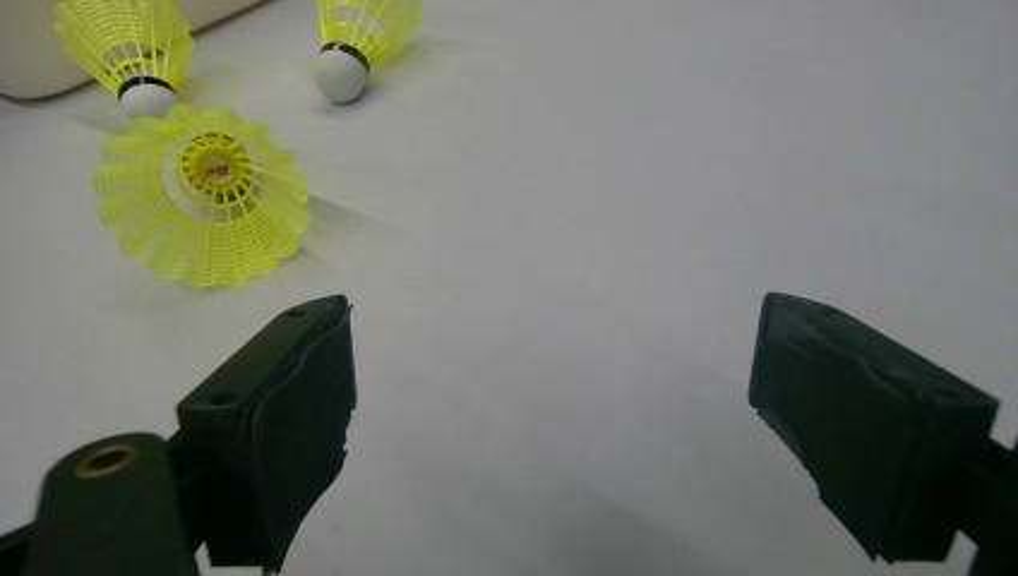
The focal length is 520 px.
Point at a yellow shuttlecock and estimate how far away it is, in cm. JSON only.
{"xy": [200, 183], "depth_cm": 20.4}
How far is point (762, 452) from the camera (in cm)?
13.4
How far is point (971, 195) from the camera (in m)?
0.19
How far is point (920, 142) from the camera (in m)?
0.21
